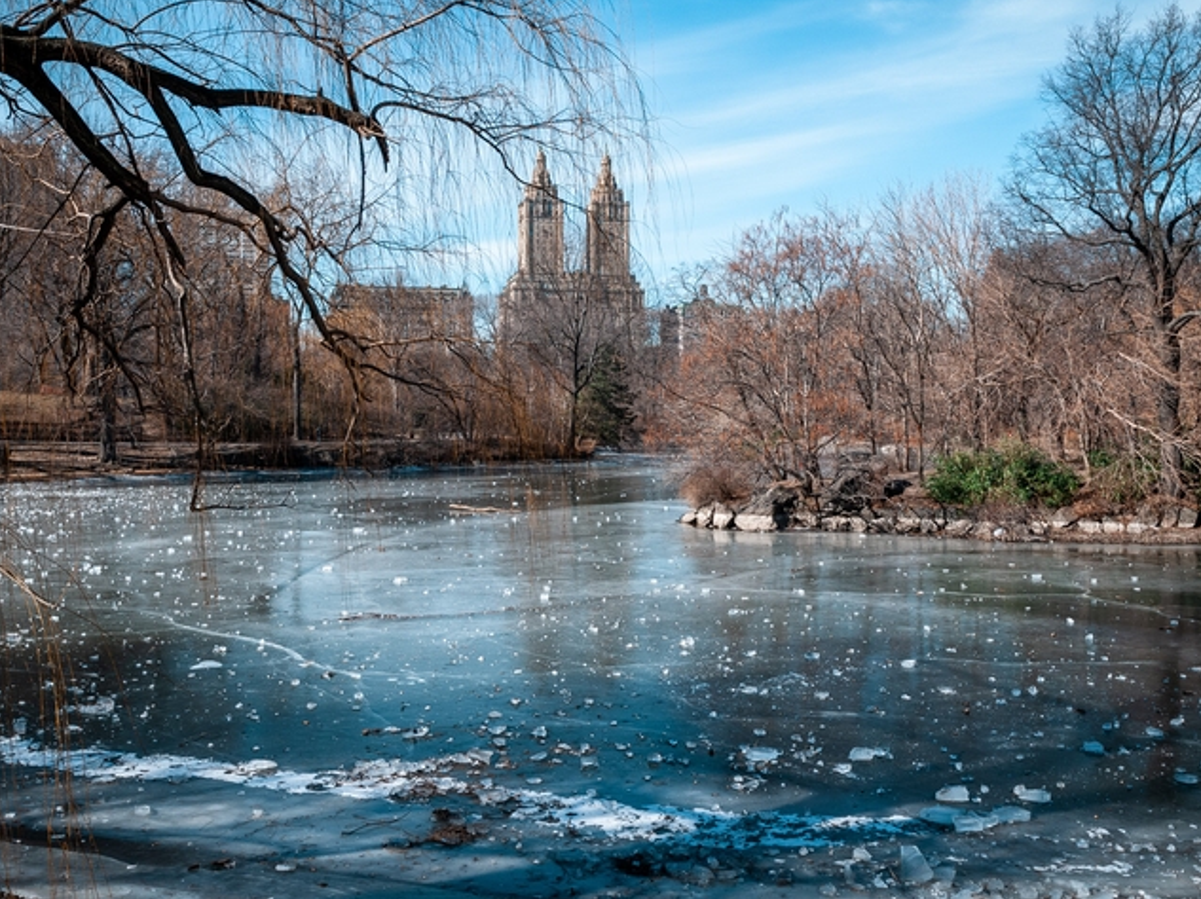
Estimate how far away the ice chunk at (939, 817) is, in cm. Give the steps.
Endpoints: (920, 810), (960, 816)
Real span ~ 20.2 cm
Span in the image = sqrt((960 - 920)**2 + (816 - 810)**2) = 40 px
Focal length ~ 1080 px
Distance from the camera = focal length * real span / span in the image = 1080 * 20.2 / 40 = 545.4 cm
